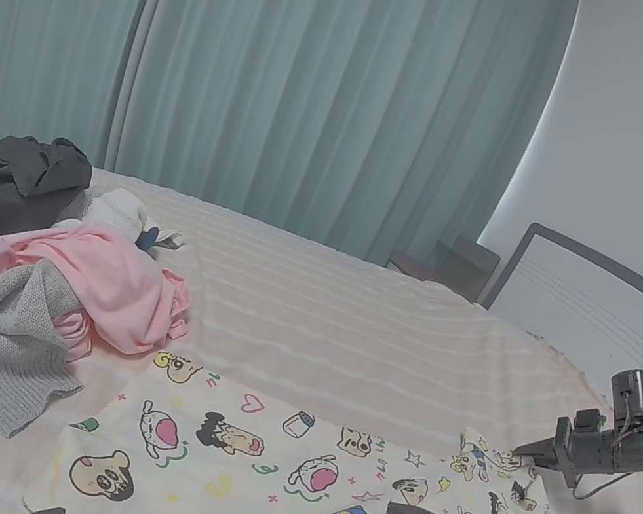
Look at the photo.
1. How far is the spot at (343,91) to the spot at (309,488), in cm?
Best guess: 144.6 cm.
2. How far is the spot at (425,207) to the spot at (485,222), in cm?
Best guess: 33.9 cm.
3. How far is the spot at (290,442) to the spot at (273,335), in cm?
Best guess: 20.3 cm.
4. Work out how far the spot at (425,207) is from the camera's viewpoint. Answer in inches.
Maybe 66.6 in.
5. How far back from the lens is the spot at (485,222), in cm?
174.9 cm or so.
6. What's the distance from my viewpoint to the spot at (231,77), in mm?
Its depth is about 1294 mm.
